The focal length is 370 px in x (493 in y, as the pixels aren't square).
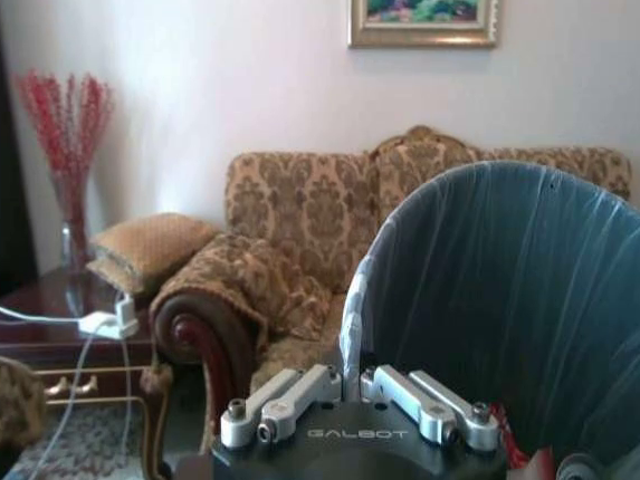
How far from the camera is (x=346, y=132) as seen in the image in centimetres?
203.4

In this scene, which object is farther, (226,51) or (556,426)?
(226,51)

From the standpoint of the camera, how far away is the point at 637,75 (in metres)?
2.02

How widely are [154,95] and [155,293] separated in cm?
88.0

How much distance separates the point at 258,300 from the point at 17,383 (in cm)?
69.8

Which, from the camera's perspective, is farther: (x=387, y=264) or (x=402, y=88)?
(x=402, y=88)

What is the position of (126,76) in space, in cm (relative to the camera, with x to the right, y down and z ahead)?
(-104.2, -66.3, 197.3)

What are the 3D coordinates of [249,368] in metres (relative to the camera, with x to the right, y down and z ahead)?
(-0.245, 0.337, 1.273)

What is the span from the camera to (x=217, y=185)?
6.767ft

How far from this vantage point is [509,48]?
6.523 ft

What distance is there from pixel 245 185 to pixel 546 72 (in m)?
1.73

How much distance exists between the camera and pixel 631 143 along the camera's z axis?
81.35 inches

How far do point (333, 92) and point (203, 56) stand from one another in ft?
2.33

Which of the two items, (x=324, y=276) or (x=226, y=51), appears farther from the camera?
(x=226, y=51)

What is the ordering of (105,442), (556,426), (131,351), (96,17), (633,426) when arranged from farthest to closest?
1. (96,17)
2. (105,442)
3. (131,351)
4. (556,426)
5. (633,426)

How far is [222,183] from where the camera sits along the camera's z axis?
6.767 ft

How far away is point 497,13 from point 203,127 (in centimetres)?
167.6

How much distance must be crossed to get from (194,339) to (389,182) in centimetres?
107.2

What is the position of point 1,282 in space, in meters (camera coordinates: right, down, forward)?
(-1.642, 0.167, 1.900)

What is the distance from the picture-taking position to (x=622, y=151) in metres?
2.07

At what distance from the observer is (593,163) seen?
179.0 cm

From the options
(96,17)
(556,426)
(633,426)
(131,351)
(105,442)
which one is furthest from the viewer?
(96,17)

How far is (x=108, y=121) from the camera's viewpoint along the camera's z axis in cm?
200.9
